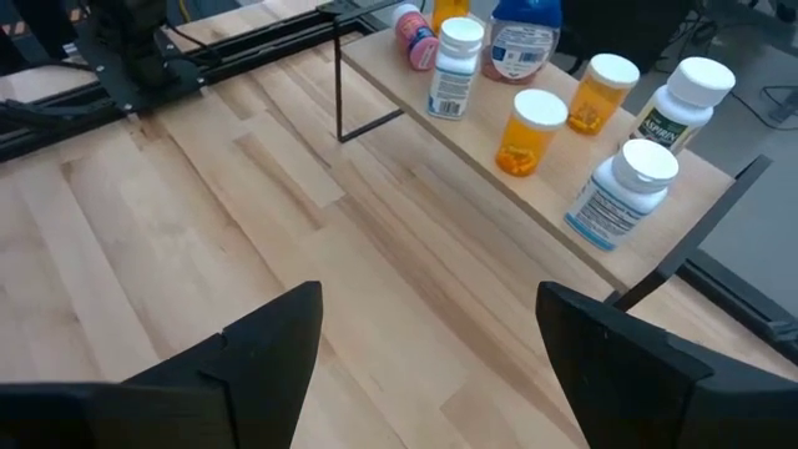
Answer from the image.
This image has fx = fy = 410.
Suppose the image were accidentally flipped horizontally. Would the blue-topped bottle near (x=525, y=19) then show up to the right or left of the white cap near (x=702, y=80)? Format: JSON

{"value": "right"}

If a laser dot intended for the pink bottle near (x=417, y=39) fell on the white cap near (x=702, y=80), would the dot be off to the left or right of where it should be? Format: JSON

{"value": "right"}

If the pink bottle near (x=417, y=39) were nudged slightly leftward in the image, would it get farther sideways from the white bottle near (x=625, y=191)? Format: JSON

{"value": "yes"}

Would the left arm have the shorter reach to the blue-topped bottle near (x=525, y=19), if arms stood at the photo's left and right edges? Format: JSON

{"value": "no"}

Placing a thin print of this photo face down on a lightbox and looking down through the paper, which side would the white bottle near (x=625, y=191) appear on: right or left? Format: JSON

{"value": "left"}

